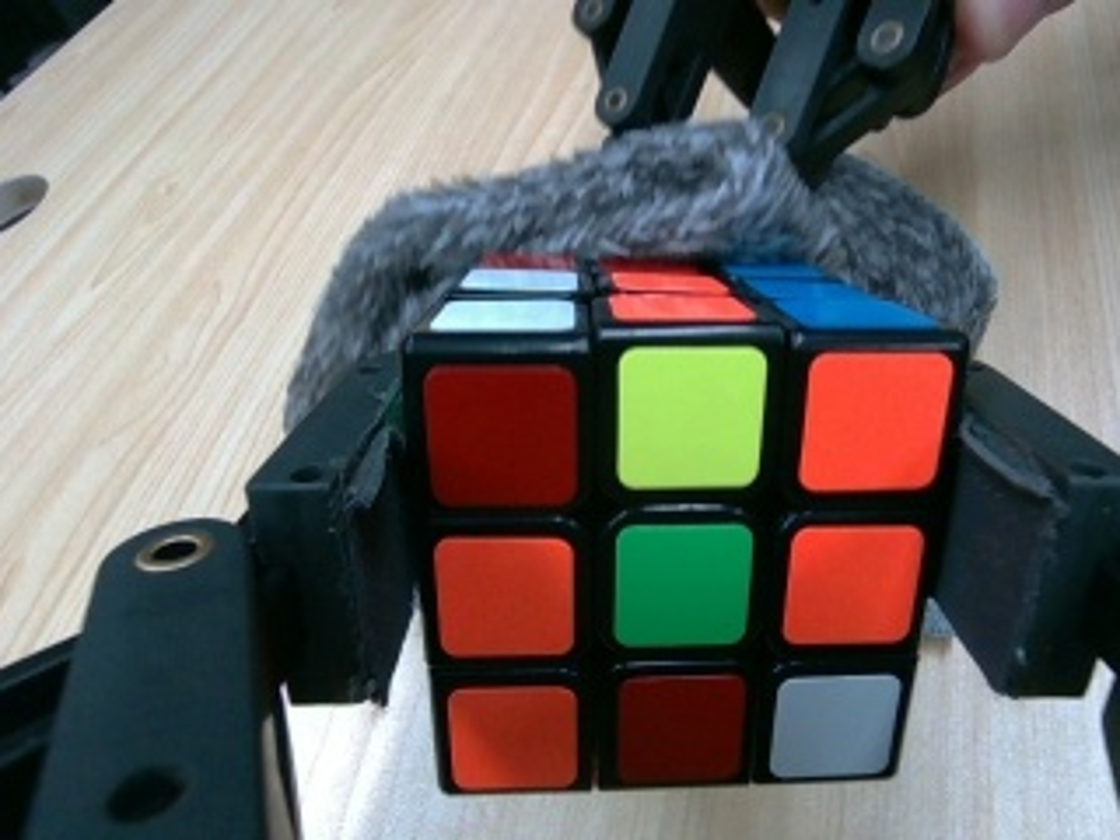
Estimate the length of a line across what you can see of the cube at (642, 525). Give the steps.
Real span ≈ 5.6 cm
Opposite edges: (421, 525), (939, 525)
Apparent span = 939 - 421 = 518 px
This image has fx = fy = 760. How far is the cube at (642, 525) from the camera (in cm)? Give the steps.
Depth = focal length × real span / apparent span = 760 × 5.6 / 518 = 8.2 cm
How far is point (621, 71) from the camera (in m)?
0.157
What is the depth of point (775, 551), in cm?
8.2
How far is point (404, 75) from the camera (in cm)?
36.5
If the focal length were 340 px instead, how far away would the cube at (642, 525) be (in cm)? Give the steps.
Depth = focal length × real span / apparent span = 340 × 5.6 / 518 = 3.7 cm
